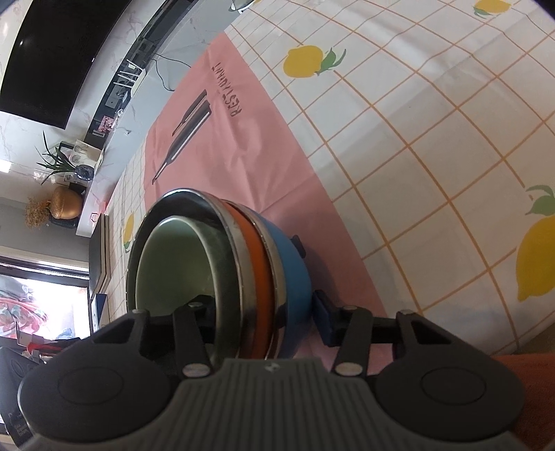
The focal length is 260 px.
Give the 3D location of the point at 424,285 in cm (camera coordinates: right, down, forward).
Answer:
(9.2, 3.1, 13.7)

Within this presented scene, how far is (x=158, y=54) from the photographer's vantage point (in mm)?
1230

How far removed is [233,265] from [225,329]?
28 mm

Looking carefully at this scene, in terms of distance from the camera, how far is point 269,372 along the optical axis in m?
0.056

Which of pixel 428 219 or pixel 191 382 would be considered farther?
pixel 428 219

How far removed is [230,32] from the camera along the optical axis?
1.253 ft

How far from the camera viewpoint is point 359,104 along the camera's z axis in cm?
18.7

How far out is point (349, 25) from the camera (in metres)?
0.204

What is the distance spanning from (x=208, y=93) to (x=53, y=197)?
2.430 metres

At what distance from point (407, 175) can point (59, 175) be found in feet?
8.751

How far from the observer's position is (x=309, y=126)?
21.8 cm

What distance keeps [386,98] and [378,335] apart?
17.5 centimetres

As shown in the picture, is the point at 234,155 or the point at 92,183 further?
the point at 92,183

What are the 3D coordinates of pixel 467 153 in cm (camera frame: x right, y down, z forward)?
(12.5, -5.2, 12.8)

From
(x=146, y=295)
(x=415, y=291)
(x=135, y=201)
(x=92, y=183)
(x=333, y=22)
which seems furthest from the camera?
(x=92, y=183)

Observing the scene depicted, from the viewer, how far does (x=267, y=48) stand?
0.938ft

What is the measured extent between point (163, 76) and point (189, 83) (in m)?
1.273

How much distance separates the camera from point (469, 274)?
4.70 inches

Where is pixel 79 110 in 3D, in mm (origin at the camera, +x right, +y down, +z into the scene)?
(-1510, -958, 1423)

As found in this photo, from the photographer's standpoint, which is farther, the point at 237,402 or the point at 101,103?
the point at 101,103

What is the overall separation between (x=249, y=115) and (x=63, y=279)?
2.920 meters

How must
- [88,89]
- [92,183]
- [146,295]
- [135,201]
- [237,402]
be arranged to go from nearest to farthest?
1. [237,402]
2. [146,295]
3. [135,201]
4. [88,89]
5. [92,183]

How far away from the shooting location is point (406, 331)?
0.073 metres
